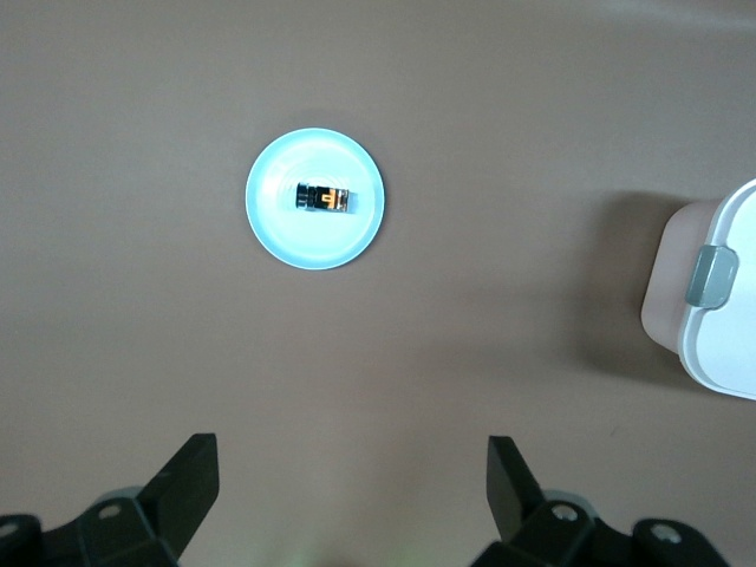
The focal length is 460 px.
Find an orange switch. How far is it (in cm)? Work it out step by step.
Pixel: (323, 197)
Edges: (295, 195), (347, 201)
Size in pixels = √((347 - 295)² + (201 - 195)²) = 52 px
Actual size ≈ 6.7 cm
Depth = focal length × actual size / size in pixels = 460 × 6.7 / 52 = 59.3 cm
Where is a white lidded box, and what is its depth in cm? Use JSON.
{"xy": [723, 338], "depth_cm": 48.4}
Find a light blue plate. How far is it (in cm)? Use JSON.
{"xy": [278, 233], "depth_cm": 62.6}
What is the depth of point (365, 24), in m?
0.592
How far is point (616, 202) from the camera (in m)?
0.617
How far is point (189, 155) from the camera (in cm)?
62.1
